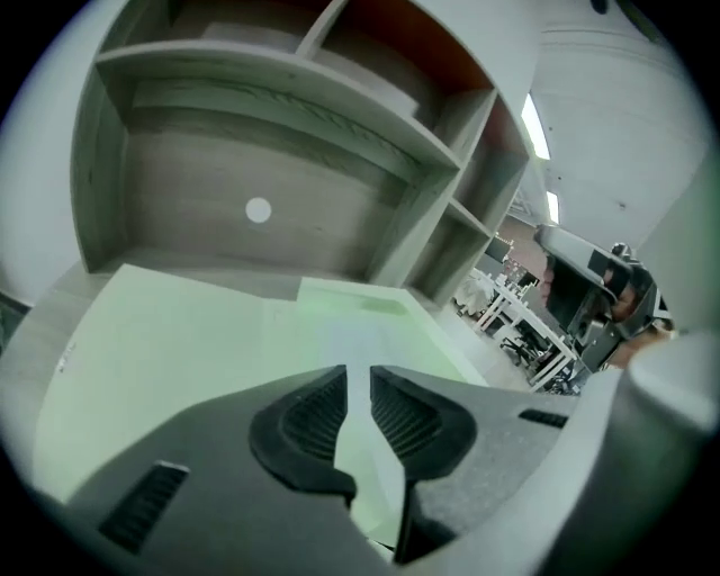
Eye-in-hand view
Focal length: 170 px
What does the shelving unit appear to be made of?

Wood or a wood-effect board.

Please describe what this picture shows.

The picture shows a wide-angle view past a gripper with black ribbed fingertips toward an open pale green folder-like item on a desk, with wooden shelving behind it and a cluttered room to the right.

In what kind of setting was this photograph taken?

It was taken indoors, in a room with ceiling lights and other furniture in the background.

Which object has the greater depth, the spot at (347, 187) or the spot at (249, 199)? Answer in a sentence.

Of the spot at (347, 187) and the spot at (249, 199), the one sitting further away is the spot at (347, 187).

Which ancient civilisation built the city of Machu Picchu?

Machu Picchu was built by the Inca civilisation.

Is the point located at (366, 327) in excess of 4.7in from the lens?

yes

